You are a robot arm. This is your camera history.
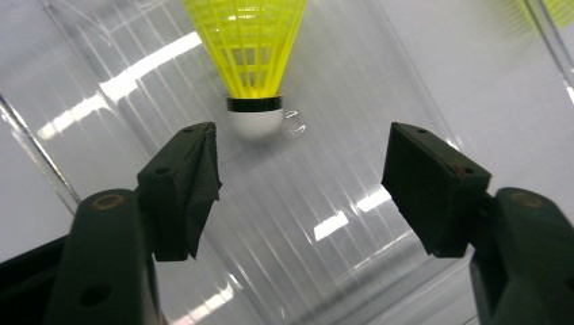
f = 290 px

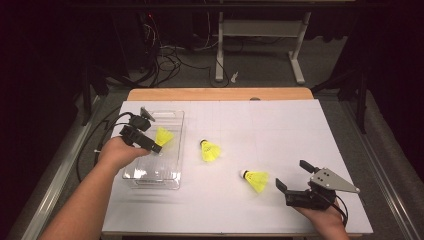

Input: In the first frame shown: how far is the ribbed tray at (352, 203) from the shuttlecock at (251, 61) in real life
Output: That's roughly 0.096 m.
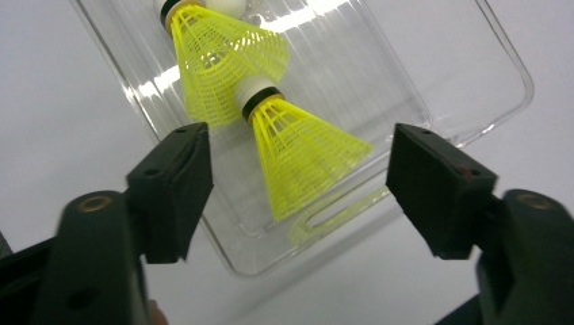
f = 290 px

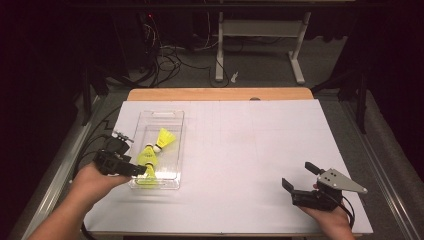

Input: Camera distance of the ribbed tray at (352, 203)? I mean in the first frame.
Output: That's 0.170 m.
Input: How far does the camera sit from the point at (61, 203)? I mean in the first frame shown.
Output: The point at (61, 203) sits about 0.153 m away.
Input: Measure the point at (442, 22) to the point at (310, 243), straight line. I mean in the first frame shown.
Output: ~0.148 m
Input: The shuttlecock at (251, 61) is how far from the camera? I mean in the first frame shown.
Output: Looks like 0.125 m.
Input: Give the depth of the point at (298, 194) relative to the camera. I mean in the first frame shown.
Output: Roughly 0.166 m from the viewpoint.
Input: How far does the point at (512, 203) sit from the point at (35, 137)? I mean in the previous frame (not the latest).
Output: That's roughly 0.235 m.
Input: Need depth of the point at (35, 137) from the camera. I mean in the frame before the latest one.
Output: About 0.178 m from the camera.
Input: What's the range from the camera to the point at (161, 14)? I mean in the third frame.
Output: I'd say 0.165 m.
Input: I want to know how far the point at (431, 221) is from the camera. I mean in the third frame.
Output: The camera is 0.087 m from the point at (431, 221).
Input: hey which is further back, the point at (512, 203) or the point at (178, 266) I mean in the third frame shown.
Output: The point at (178, 266).
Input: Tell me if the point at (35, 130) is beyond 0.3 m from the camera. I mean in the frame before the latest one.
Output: No.
